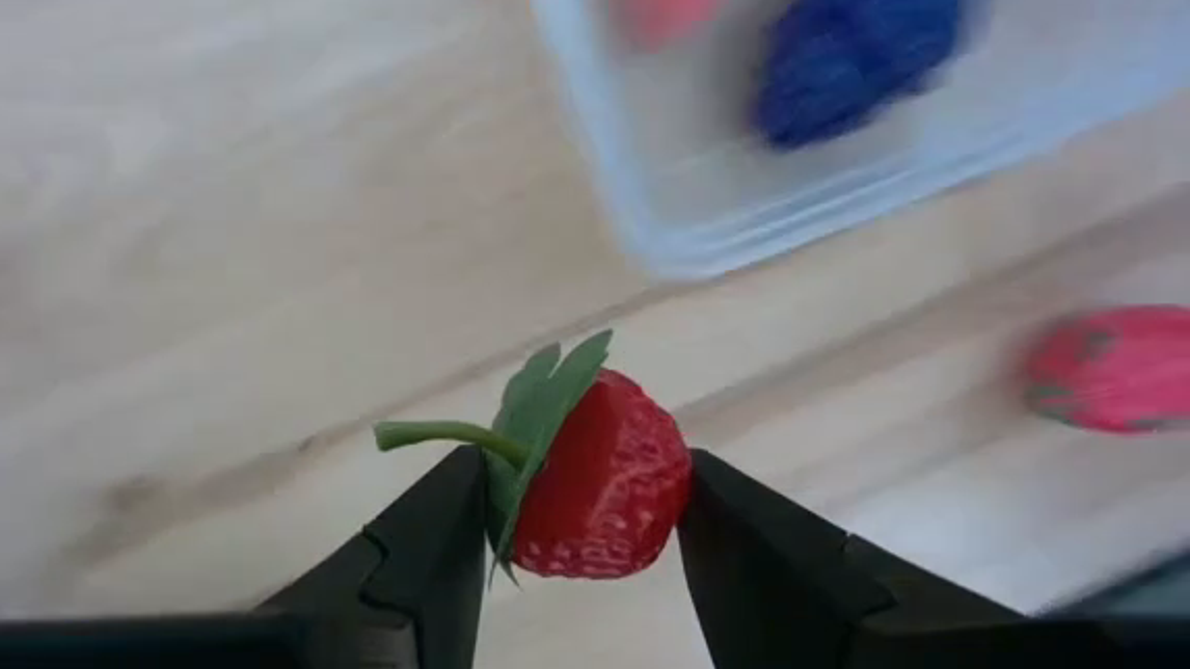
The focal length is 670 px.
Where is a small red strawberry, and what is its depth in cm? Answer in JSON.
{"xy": [582, 445], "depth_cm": 9.7}
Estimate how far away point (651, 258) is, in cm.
22.6
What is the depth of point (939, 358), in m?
0.262
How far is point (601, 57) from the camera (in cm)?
20.2
